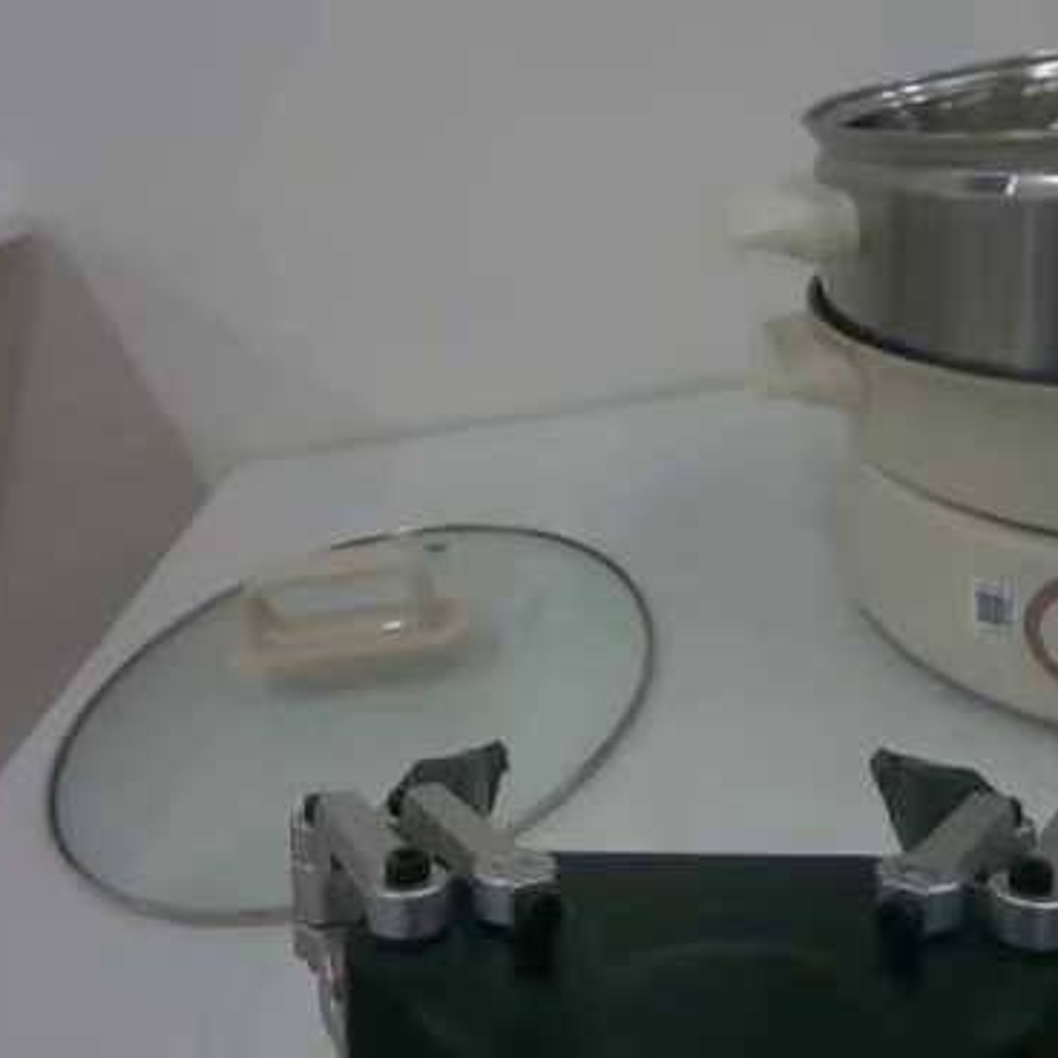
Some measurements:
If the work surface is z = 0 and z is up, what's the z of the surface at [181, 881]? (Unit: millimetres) 0
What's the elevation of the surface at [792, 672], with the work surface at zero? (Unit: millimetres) 0
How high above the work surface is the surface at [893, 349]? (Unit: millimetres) 152
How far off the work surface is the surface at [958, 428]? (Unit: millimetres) 128
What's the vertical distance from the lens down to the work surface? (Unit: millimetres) 275
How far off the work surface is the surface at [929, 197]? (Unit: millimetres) 205
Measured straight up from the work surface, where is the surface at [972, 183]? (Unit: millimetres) 211
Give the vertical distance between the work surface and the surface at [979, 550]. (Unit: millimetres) 80
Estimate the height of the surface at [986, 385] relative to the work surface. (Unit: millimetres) 149
